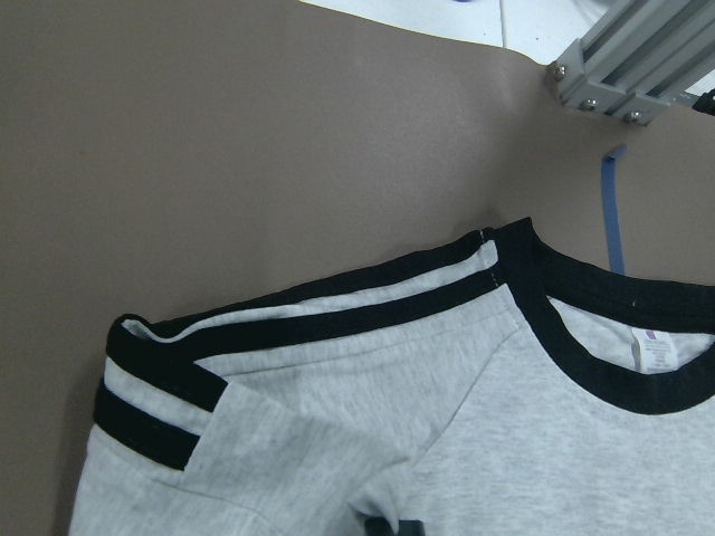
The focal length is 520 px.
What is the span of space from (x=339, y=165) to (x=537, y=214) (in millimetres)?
115

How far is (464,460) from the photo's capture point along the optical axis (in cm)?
22.8

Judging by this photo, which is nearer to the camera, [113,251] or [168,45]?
[113,251]

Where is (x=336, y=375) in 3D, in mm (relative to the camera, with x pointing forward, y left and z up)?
(225, 9, -45)

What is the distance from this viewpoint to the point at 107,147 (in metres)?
0.231

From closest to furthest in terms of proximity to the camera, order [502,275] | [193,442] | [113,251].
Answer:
[193,442], [113,251], [502,275]

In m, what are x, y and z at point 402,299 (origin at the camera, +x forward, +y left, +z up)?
(0.245, -0.021, -0.014)

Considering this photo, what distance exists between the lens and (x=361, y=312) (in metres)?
0.236

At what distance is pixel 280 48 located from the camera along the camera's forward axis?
0.275 metres

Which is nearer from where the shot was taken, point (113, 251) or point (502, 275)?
point (113, 251)

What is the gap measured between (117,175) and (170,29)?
0.281 ft

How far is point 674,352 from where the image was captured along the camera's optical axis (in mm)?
283

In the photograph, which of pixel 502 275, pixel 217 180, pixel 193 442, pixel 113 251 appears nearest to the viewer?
pixel 193 442

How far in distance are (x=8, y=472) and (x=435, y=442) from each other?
0.534ft

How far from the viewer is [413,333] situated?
0.791ft

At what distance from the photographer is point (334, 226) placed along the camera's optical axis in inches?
9.89

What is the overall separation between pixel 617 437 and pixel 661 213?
0.474ft

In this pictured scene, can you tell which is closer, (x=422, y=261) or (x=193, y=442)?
(x=193, y=442)

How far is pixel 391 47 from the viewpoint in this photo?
29.7cm

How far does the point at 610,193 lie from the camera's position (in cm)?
31.0

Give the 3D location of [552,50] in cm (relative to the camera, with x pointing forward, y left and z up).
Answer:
(49.7, -18.6, 21.1)

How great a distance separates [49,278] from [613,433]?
26.5 cm

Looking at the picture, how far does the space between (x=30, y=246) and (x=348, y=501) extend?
0.161 meters
